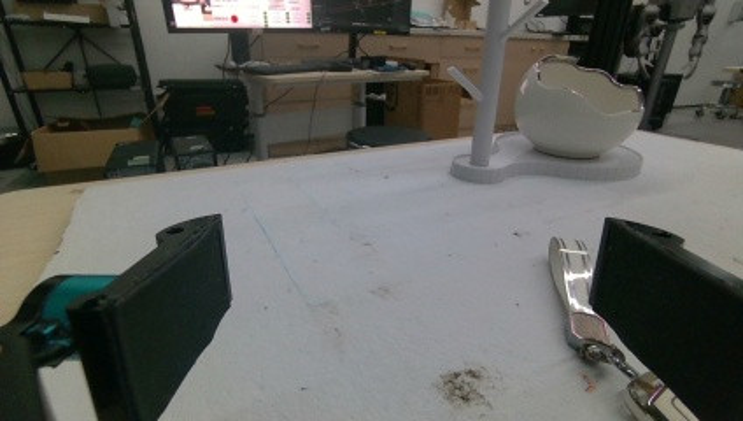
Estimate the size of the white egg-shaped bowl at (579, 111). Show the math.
True size ≈ 12.6 cm
Edge pixels: (519, 88), (628, 135)
Apparent size = √((628 − 519)² + (135 − 88)²) = 119 px
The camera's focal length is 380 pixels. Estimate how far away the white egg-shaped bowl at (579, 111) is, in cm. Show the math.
Distance = focal length × true size ÷ apparent size = 380 × 12.6 ÷ 119 = 40.2 cm
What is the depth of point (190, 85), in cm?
214.0
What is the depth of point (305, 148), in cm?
205.3
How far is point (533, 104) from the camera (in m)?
0.416
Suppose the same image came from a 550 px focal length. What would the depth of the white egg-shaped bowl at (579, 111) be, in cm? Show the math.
Distance = focal length × true size ÷ apparent size = 550 × 12.6 ÷ 119 = 58.2 cm
